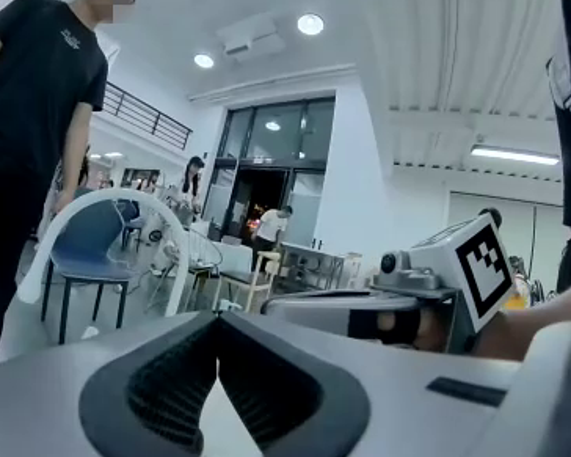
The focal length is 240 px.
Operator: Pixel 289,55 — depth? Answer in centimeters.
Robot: 481.7 cm.
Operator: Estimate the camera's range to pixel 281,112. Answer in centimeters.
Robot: 570.1 cm.
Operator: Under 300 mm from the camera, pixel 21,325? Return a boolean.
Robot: False
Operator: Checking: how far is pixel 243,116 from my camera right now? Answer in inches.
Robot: 240.1 in.
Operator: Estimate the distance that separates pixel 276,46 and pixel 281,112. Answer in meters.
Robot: 1.647 m.
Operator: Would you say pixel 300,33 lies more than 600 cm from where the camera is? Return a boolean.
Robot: False
